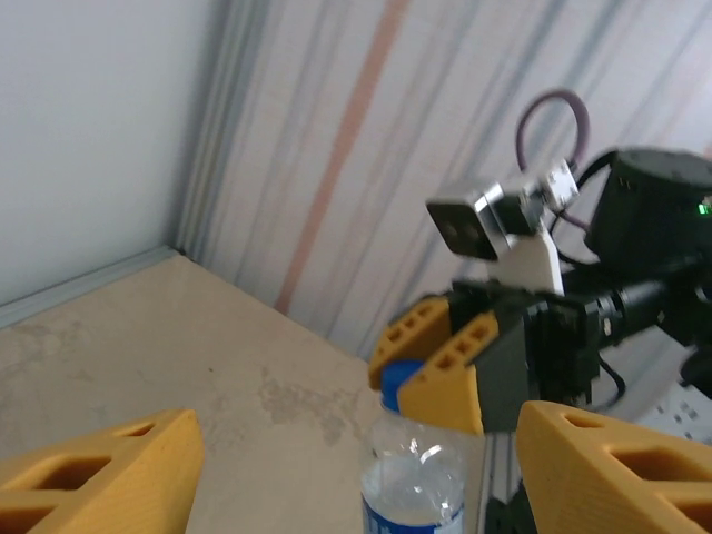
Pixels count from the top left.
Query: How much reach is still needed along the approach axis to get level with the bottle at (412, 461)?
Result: 3.6 in
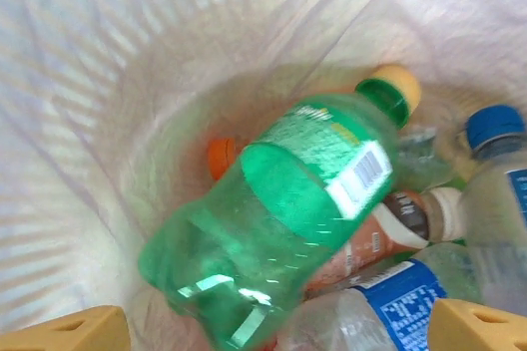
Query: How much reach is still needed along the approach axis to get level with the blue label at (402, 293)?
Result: 3.1 in
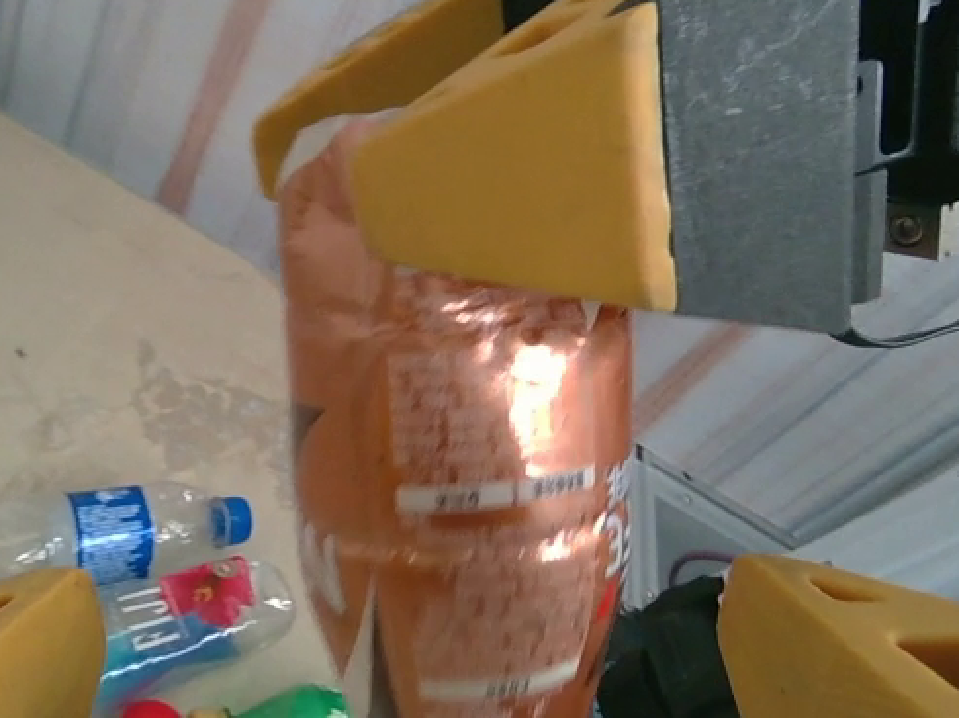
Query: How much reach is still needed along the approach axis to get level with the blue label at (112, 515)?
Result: 10.1 in
